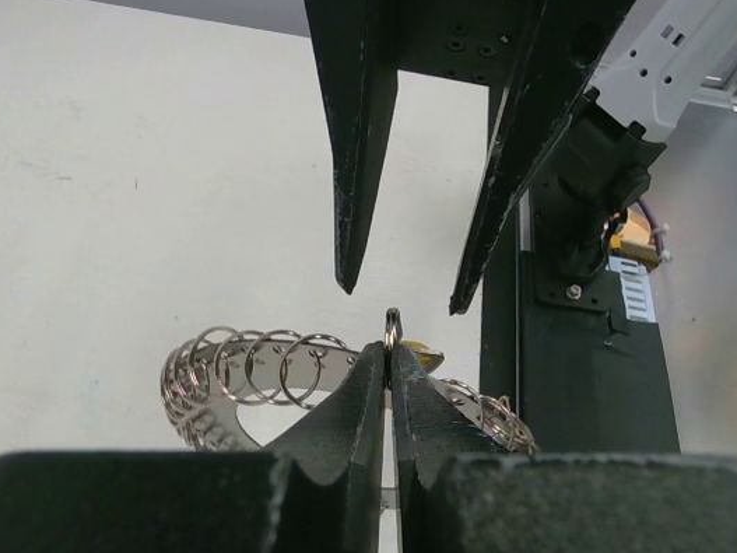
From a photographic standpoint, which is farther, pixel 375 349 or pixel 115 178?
pixel 115 178

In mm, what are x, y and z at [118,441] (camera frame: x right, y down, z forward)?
(-184, 121, 405)

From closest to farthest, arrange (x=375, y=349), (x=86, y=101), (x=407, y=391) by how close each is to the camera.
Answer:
(x=407, y=391), (x=375, y=349), (x=86, y=101)

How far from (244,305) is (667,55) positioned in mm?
383

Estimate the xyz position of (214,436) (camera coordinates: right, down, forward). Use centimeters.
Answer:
(-5.7, 5.9, 20.4)

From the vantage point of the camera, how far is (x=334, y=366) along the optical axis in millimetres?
170

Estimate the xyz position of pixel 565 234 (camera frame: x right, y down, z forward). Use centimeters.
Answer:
(18.8, -4.0, 51.7)

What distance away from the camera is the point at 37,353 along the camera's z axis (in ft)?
1.44

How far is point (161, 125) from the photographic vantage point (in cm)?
59.7

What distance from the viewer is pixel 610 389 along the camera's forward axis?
452 mm

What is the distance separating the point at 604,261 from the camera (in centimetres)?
51.6

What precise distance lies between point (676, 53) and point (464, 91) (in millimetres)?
311

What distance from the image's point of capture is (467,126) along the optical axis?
2.084 feet

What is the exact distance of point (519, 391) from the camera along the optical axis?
0.46 m

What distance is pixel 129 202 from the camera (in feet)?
1.75

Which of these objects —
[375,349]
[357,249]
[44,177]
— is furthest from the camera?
[44,177]

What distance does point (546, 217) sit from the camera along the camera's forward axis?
1.731ft

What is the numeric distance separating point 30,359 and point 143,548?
481 millimetres

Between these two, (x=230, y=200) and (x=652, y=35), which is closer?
(x=652, y=35)

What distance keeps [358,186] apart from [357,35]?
1.54 inches

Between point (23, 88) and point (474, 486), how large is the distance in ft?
2.38

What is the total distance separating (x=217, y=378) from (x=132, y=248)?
1.190ft

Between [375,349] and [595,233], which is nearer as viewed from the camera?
[375,349]
